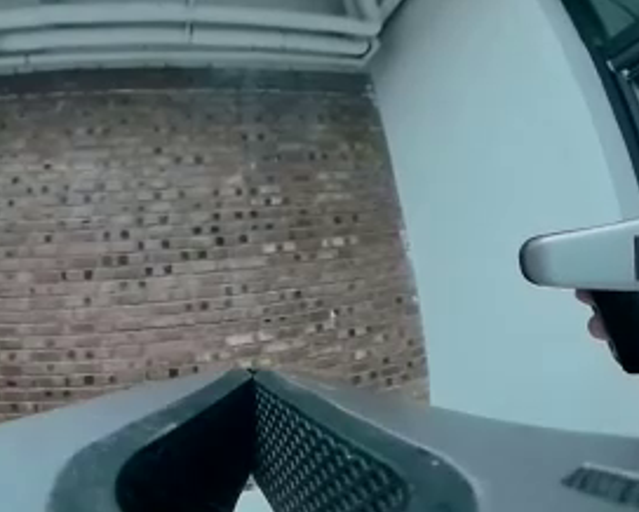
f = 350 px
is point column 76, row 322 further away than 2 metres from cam no
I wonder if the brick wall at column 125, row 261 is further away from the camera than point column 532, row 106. yes
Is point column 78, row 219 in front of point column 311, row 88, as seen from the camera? yes
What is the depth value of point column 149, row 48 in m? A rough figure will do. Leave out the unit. 1.4
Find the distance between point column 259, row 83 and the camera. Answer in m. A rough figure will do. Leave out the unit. 1.8
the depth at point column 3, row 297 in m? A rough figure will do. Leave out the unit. 1.1
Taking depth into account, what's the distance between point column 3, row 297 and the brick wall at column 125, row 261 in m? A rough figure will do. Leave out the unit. 0.6
